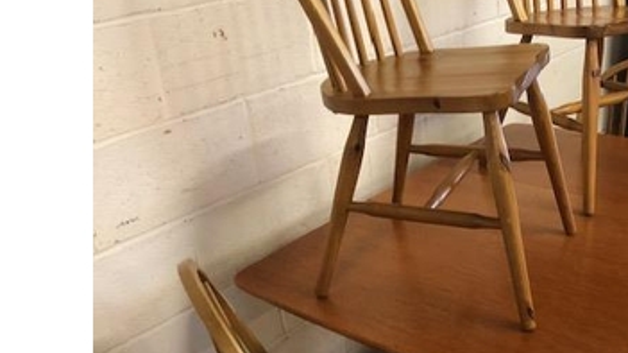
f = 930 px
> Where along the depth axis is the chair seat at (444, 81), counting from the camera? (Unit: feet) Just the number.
5.0
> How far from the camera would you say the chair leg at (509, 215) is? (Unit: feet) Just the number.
4.8
